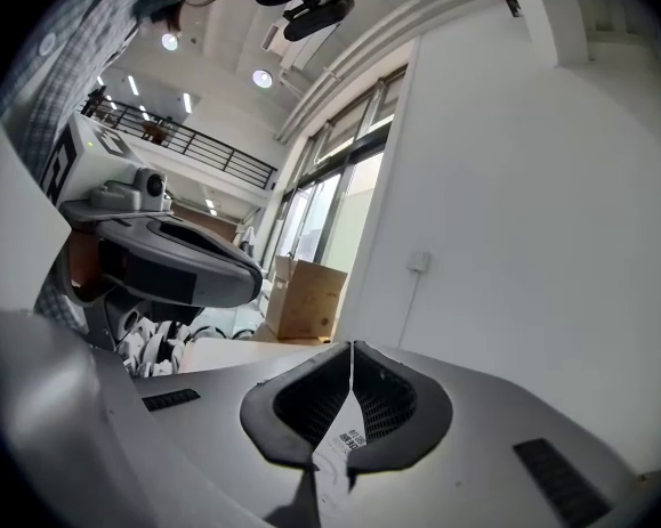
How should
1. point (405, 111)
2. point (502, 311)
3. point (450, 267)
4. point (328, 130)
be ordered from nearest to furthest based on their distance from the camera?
point (502, 311) < point (450, 267) < point (405, 111) < point (328, 130)

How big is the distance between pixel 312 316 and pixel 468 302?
0.757m

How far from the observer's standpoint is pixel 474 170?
492 mm

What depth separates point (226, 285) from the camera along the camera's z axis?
0.357 ft

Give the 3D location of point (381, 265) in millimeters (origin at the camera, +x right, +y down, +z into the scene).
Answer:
(241, 6, 785)

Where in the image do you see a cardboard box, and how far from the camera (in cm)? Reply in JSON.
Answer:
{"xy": [311, 299], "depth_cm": 93.5}

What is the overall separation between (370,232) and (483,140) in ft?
2.263

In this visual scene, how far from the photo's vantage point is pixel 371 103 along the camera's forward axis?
6.303ft

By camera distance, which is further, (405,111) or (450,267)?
(405,111)

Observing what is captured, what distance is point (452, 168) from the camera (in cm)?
57.5

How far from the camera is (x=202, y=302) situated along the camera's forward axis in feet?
0.325

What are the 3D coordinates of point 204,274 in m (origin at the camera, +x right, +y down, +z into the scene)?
(-0.078, 0.007, 0.097)

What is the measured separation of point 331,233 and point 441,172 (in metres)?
1.330

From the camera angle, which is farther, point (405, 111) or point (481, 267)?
point (405, 111)

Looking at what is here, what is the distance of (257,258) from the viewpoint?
3888 millimetres

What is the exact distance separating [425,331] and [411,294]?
15.0cm

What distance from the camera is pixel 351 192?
6.007 ft

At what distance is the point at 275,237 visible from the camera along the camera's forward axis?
3580 millimetres

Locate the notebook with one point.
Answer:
(351,436)
